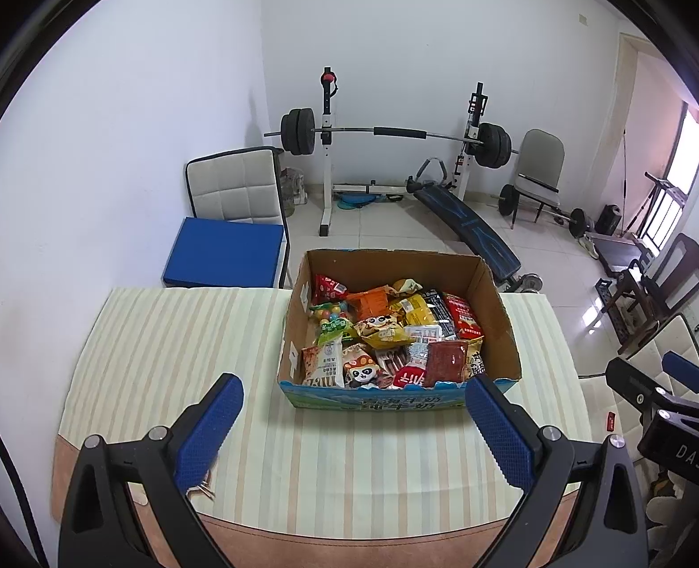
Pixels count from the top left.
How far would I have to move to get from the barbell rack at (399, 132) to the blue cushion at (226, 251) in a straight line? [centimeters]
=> 124.4
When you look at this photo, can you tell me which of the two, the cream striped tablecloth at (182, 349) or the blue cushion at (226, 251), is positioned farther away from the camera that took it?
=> blue cushion
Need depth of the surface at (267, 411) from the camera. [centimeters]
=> 38.7
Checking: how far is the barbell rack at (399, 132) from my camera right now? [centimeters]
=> 148.4
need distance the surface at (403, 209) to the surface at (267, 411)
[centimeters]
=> 195.4
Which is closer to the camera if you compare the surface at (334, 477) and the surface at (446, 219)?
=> surface at (334, 477)
